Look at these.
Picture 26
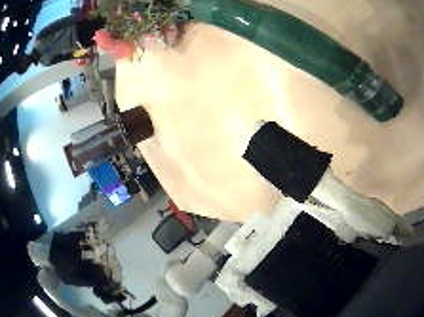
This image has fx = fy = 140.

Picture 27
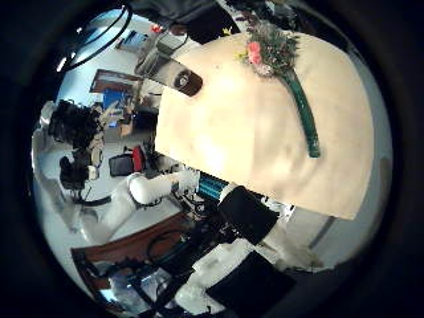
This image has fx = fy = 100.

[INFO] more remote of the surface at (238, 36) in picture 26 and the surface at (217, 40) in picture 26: The surface at (217, 40) in picture 26.
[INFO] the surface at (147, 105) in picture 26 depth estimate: 0.415 meters.
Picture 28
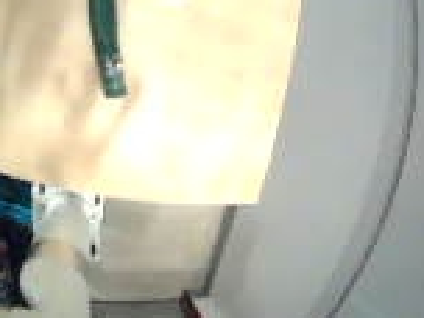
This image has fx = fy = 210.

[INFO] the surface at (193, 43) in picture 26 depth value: 0.181 meters.
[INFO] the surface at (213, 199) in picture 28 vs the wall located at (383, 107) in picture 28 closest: The surface at (213, 199) in picture 28.
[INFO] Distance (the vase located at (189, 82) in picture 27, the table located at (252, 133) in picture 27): 0.342 meters.
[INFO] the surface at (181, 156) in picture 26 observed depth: 0.410 meters.
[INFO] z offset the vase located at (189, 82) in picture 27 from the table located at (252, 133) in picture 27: 0.050 meters.
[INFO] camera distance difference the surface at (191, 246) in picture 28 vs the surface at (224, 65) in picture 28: 1.020 meters.
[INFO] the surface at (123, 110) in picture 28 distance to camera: 0.306 meters.
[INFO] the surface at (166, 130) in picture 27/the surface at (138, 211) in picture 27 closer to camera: The surface at (166, 130) in picture 27.
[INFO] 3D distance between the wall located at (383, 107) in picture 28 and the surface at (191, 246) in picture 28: 1.288 meters.
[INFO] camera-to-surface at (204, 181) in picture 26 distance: 0.392 meters.
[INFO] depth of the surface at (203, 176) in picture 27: 0.513 meters.
